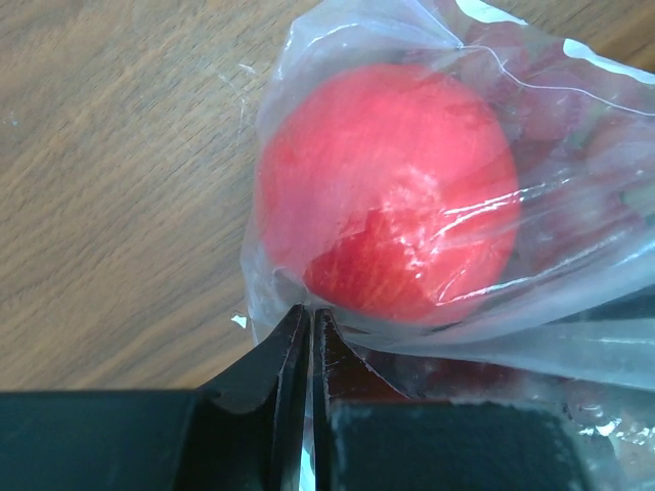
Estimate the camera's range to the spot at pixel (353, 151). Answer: 11.2cm
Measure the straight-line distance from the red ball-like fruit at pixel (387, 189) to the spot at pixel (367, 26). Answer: 6.9cm
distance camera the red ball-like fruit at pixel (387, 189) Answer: 10.9cm
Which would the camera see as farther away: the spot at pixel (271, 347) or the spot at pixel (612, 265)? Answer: The spot at pixel (612, 265)
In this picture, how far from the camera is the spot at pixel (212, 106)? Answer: 15.1cm
